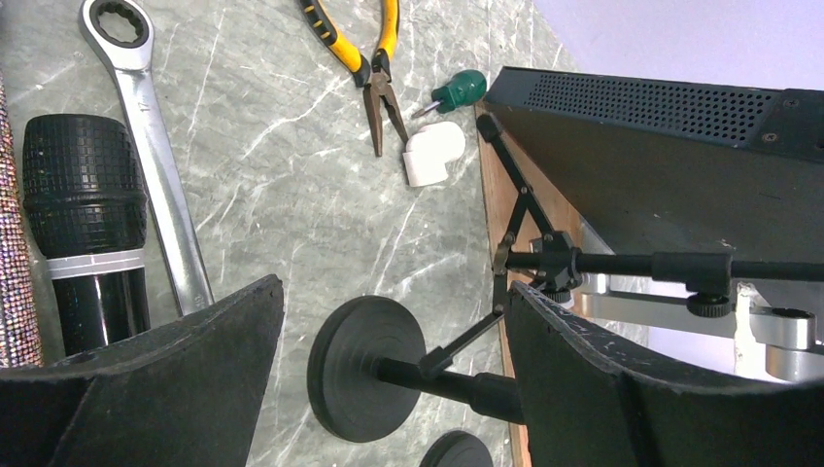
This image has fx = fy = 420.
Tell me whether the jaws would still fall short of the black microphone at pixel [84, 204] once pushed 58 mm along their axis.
No.

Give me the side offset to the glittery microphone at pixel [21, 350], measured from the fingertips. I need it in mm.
Left 150 mm.

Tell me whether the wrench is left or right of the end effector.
Left.

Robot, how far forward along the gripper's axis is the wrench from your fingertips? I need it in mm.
Roughly 130 mm.

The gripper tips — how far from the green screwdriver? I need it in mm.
Roughly 305 mm.

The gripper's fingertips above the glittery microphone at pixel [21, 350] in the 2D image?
Yes.

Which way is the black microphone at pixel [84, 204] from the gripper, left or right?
Left.

